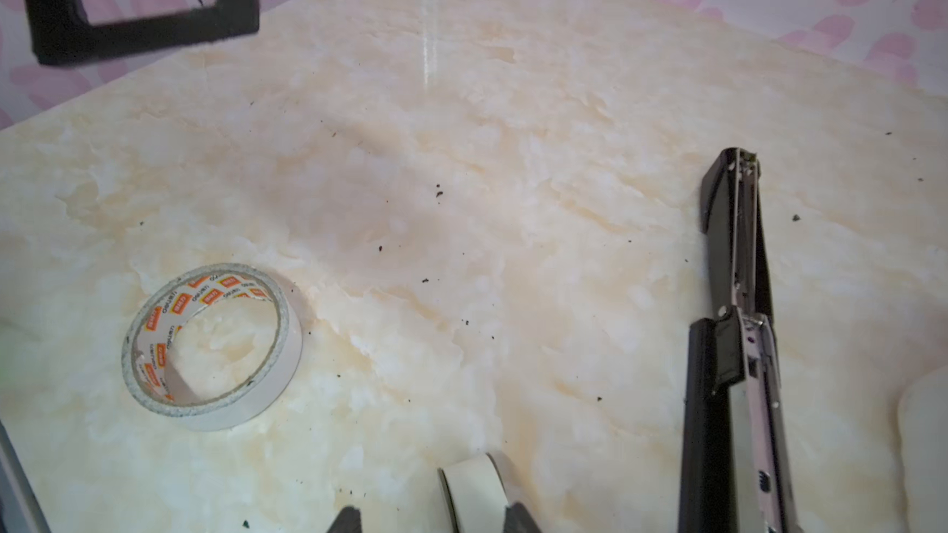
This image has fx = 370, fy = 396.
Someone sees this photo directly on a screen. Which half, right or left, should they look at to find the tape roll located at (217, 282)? Left.
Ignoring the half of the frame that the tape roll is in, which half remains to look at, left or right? Right.
